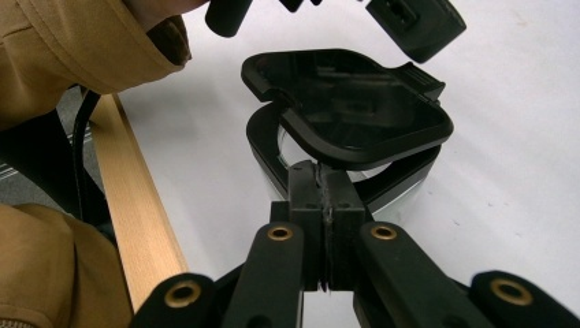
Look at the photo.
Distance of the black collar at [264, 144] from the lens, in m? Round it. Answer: 0.14 m.
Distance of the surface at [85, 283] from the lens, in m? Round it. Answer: 0.23 m.
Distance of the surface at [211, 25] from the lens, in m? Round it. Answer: 0.20 m.
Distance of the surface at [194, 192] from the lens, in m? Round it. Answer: 0.22 m.
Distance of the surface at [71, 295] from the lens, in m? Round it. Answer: 0.22 m.
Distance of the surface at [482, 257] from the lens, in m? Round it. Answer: 0.18 m.
